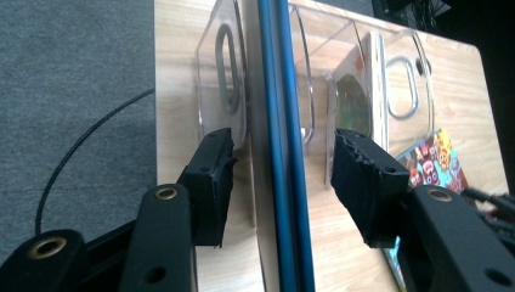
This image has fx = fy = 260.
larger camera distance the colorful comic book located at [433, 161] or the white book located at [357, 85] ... The colorful comic book.
